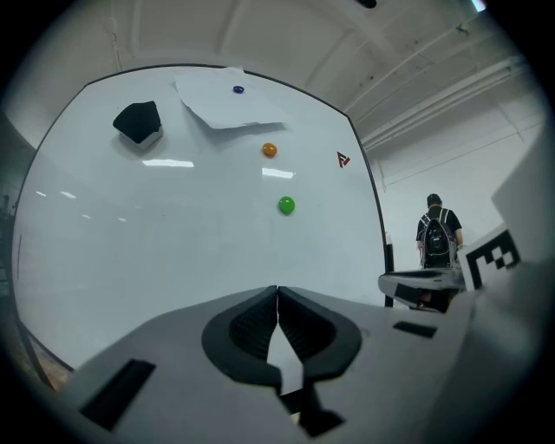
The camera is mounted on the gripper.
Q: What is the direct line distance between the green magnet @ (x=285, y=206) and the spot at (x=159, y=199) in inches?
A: 8.0
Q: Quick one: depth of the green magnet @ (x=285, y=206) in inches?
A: 8.8
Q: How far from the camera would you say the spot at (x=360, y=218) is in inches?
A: 12.4
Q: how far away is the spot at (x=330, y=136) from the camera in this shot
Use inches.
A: 14.0
